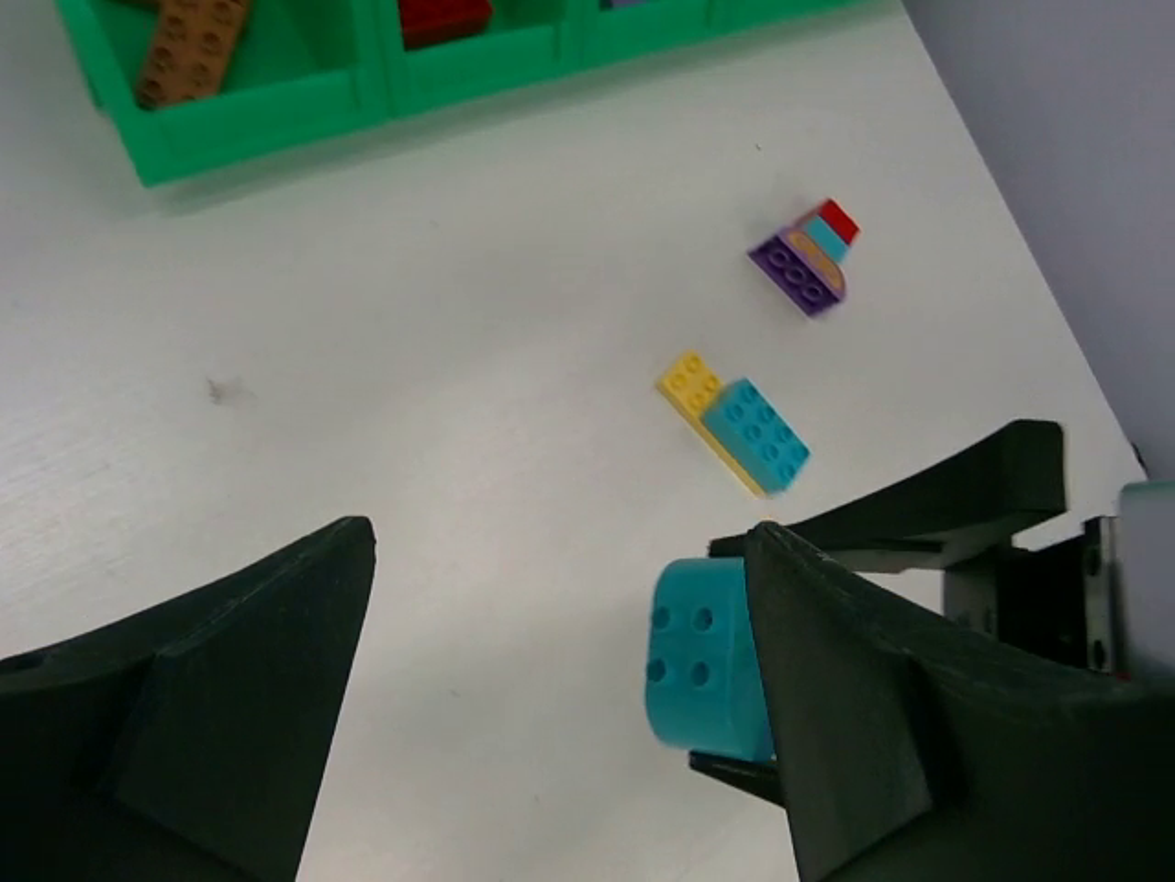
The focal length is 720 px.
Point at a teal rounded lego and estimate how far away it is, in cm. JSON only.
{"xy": [704, 684], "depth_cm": 21.6}
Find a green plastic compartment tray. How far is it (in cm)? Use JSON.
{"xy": [300, 45], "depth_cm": 37.2}
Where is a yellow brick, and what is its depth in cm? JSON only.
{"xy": [691, 386], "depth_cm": 42.5}
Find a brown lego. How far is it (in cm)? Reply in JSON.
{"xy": [197, 32], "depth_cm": 33.5}
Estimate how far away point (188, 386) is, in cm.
32.4
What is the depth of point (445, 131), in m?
0.40
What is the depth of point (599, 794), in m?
0.37
